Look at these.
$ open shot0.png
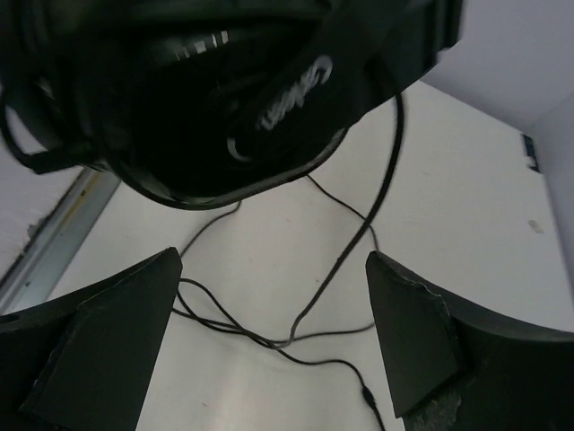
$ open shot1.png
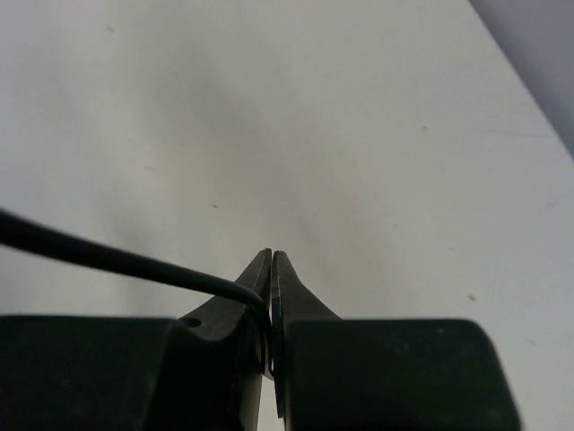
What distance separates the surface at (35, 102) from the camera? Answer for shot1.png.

388 millimetres

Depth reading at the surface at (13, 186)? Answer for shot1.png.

358 millimetres

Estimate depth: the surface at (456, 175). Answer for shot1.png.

413 millimetres

